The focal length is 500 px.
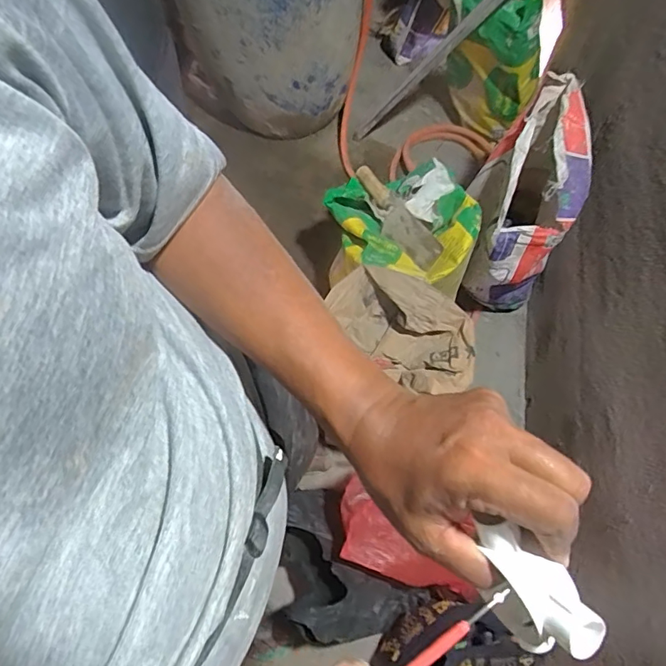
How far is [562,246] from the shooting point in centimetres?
112.7

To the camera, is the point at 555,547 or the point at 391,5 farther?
the point at 391,5

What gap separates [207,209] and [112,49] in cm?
11.3

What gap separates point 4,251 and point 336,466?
1179 mm

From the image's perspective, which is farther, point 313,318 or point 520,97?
point 520,97

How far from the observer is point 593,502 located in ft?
2.815

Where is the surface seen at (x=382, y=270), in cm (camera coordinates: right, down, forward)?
(9.2, -11.7, 93.9)

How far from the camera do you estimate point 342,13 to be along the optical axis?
115.9 centimetres

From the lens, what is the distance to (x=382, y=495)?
0.288 metres

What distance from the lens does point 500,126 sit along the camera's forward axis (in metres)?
1.371

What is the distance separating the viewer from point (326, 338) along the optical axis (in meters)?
0.325

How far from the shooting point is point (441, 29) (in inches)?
56.71

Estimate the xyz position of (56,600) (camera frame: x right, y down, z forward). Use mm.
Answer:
(-110, 107, 200)

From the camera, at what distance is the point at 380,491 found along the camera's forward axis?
11.30 inches

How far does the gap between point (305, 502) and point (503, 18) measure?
110.3 centimetres

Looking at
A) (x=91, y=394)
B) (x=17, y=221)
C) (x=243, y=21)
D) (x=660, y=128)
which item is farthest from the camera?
(x=243, y=21)

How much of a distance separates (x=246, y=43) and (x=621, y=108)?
2.700 ft

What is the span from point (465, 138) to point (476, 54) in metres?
0.310

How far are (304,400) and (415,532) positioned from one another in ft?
0.334

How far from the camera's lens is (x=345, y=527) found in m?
0.933

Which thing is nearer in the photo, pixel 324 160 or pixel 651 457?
pixel 651 457

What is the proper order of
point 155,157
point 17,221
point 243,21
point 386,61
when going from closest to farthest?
point 17,221
point 155,157
point 243,21
point 386,61

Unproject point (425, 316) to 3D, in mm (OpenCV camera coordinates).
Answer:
(173, -31, 939)
